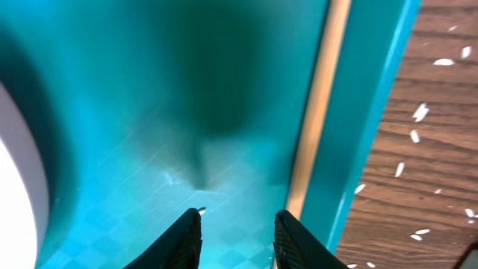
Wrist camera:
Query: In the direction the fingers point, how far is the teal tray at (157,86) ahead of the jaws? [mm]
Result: 17
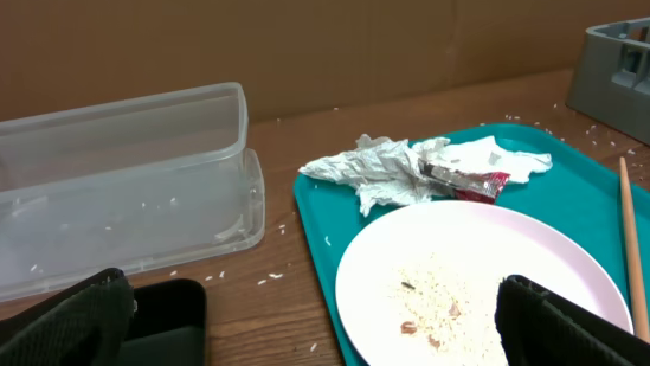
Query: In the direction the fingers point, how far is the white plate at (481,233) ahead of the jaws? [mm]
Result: 188
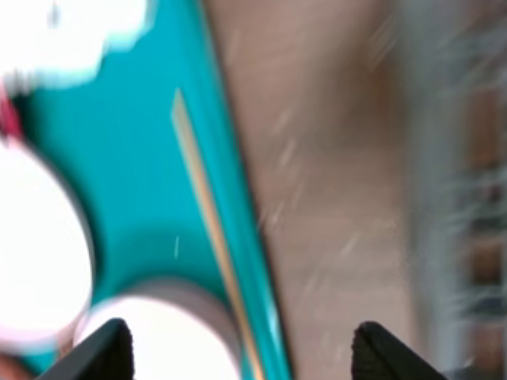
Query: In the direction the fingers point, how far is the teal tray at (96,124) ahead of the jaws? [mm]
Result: 225
